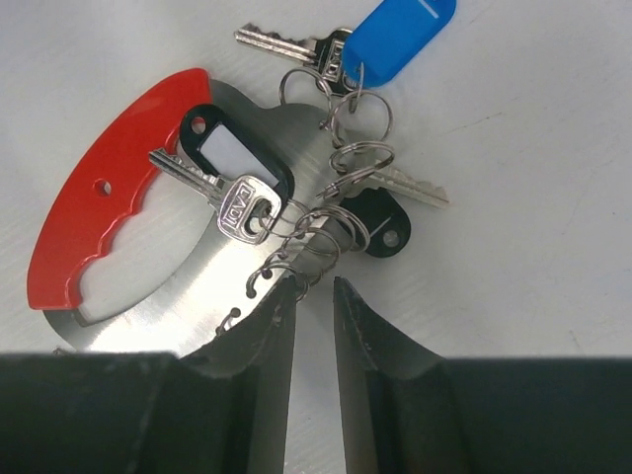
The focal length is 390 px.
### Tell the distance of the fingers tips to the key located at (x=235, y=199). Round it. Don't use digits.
Four centimetres.

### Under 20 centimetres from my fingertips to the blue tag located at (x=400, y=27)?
Yes.

